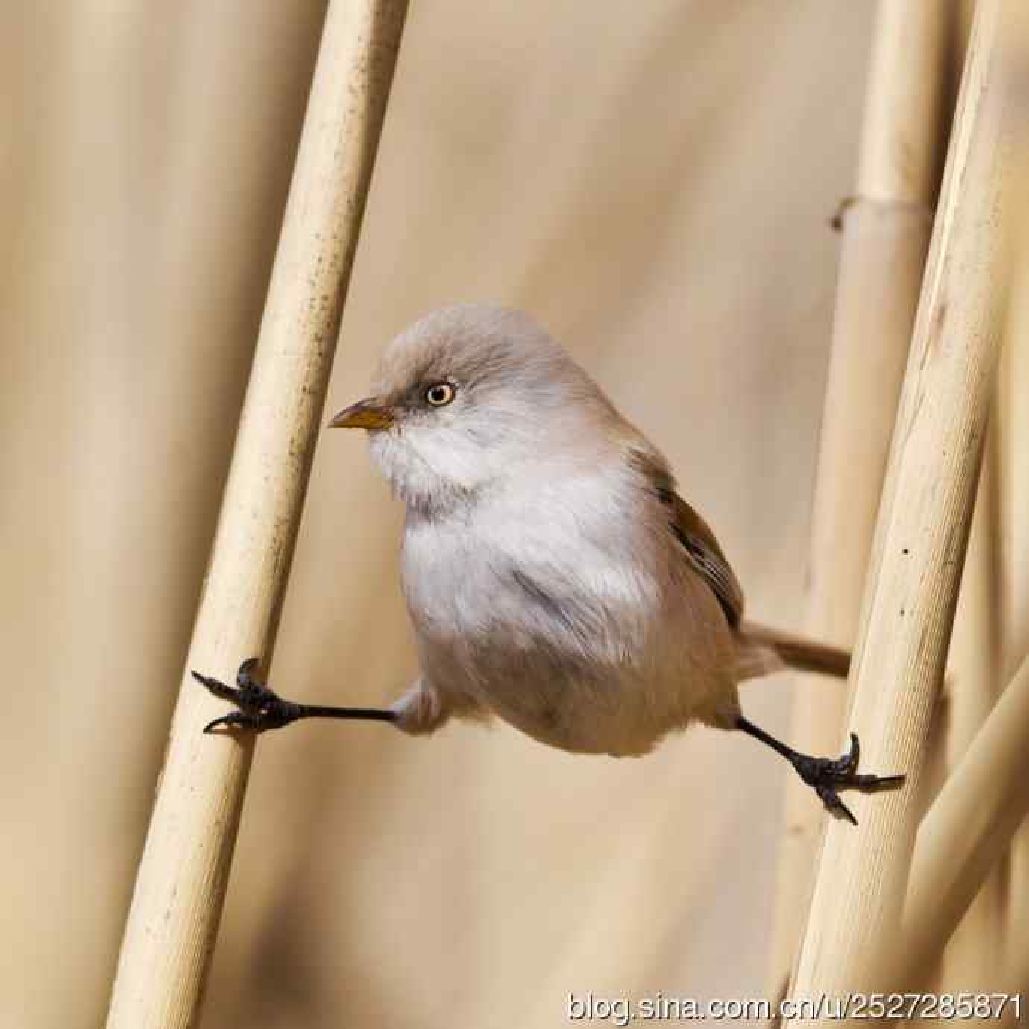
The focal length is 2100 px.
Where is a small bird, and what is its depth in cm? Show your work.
Location: (551, 561)
Opposite edges: (378, 376), (849, 817)
Size in pixels = √((849 - 378)² + (817 - 376)²) = 645 px
Actual size ≈ 8.8 cm
Depth = focal length × actual size / size in pixels = 2100 × 8.8 / 645 = 28.7 cm
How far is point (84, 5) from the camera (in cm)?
32.2
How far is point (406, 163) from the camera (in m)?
0.351
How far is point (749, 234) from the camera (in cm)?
36.9
